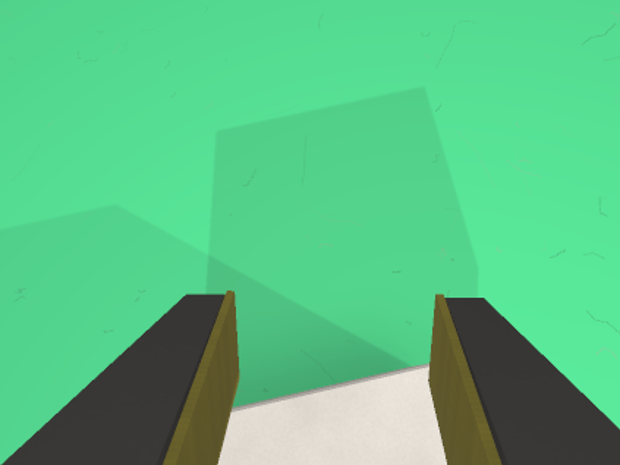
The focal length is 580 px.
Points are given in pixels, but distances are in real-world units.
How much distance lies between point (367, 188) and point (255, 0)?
0.122 m

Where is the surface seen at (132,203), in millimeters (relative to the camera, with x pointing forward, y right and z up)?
(287, -87, 15)

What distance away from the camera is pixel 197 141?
293mm

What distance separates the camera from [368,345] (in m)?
0.264

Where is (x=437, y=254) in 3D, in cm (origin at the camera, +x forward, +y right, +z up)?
(27.2, 6.0, -1.0)

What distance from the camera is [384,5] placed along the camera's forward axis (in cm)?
30.6

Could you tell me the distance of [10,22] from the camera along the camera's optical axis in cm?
31.7

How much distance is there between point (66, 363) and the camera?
0.888 feet

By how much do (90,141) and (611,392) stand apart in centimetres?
27.4

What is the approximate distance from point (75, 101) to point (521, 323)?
0.247m

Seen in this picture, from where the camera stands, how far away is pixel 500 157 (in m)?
0.282

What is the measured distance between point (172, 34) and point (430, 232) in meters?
0.172

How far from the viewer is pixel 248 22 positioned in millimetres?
308

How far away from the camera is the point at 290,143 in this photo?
0.952 feet

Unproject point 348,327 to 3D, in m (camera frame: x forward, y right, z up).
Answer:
(0.267, 0.018, -0.043)

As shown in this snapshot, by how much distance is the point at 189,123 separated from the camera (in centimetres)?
29.6
